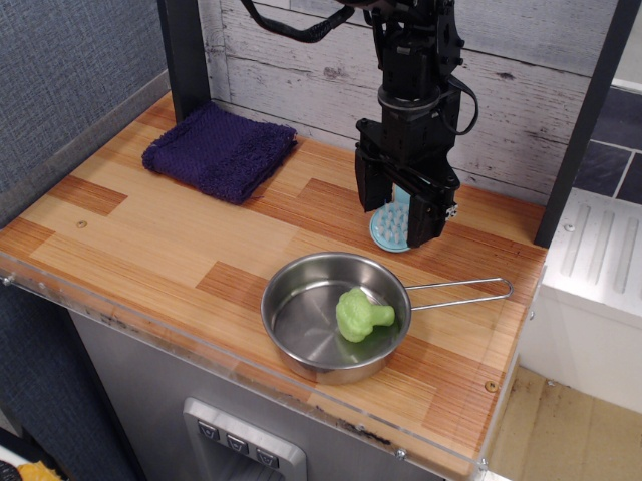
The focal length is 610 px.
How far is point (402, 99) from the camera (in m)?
0.382
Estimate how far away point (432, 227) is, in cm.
43.7
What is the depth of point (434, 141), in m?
0.412
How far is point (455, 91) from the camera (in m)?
0.396
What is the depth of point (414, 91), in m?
0.376
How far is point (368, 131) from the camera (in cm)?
44.1
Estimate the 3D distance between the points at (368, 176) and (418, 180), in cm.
4.6
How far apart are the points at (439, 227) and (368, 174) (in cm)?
6.6
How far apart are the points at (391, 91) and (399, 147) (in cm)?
3.9
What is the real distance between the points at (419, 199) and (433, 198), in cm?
0.9
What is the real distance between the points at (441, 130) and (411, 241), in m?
0.080
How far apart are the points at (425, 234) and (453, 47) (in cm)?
13.1
